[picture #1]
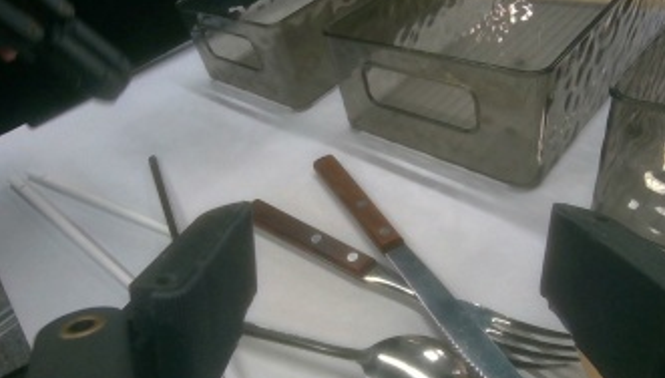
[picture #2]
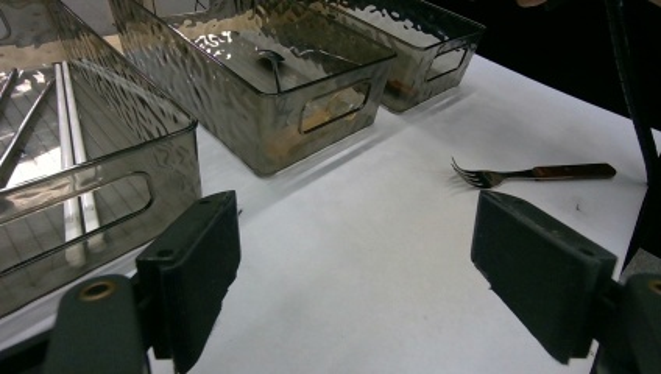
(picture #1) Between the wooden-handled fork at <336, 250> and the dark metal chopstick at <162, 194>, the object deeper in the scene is the dark metal chopstick.
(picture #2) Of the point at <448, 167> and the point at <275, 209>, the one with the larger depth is the point at <448, 167>.
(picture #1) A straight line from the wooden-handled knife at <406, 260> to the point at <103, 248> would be 20.8 centimeters long.
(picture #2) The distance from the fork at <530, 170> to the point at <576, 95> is 36.7 centimeters.
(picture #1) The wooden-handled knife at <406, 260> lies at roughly 22.2 centimeters from the camera.
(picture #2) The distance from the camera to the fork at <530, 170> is 33.7 centimeters.
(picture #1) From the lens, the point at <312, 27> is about 34.7 centimeters away.
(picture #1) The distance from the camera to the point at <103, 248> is 30.2 centimeters.
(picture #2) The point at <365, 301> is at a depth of 21.3 centimeters.
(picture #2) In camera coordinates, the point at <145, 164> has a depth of 17.7 centimeters.
